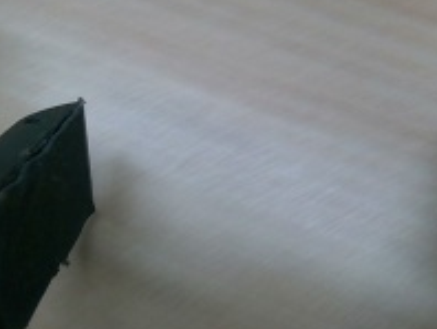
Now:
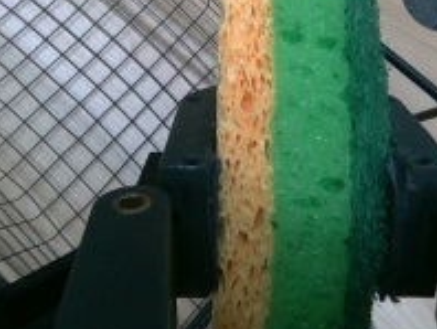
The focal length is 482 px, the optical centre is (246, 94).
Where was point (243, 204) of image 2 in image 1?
moved
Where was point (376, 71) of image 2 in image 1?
moved
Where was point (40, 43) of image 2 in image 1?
out of view
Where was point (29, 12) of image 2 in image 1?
out of view
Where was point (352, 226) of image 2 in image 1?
moved
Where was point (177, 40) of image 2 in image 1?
out of view
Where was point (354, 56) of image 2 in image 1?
moved
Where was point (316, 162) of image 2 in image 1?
out of view
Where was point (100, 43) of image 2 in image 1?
out of view
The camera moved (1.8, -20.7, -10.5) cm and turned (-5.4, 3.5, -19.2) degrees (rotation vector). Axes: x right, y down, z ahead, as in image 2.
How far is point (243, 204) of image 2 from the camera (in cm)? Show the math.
Match in image 1: it moved, so can't triangulate
Depth ≈ 7.6 cm
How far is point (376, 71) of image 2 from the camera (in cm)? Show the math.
Match in image 1: it moved, so can't triangulate
Depth ≈ 8.0 cm
